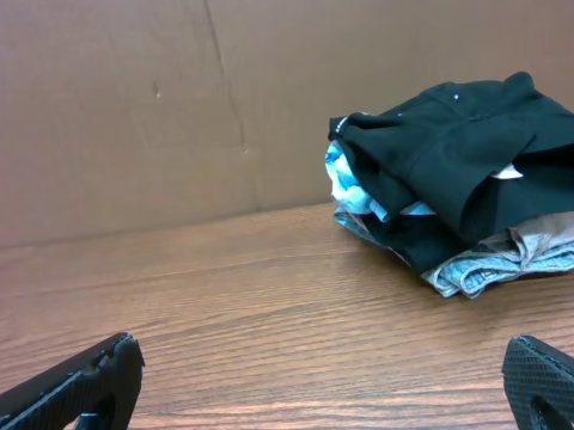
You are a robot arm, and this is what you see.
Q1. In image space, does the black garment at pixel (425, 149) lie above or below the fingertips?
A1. above

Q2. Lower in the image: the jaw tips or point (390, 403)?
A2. point (390, 403)

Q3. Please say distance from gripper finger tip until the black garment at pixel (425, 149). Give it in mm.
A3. 265 mm

